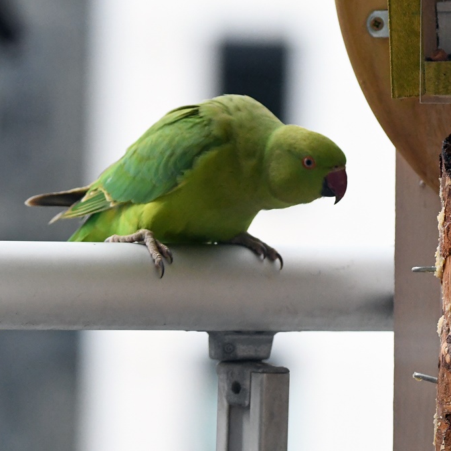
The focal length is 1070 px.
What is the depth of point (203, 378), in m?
0.994
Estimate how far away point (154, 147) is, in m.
0.677
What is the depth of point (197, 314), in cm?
53.6
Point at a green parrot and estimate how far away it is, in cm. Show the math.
Location: (203, 180)
Opposite edges: (28, 204), (340, 149)
Size in the image = sqrt((340 - 28)^2 + (204 - 149)^2) = 317 px
Physical size: about 20.0 cm
Distance = focal length * physical size / size in the image = 1070 * 20.0 / 317 = 67.5 cm
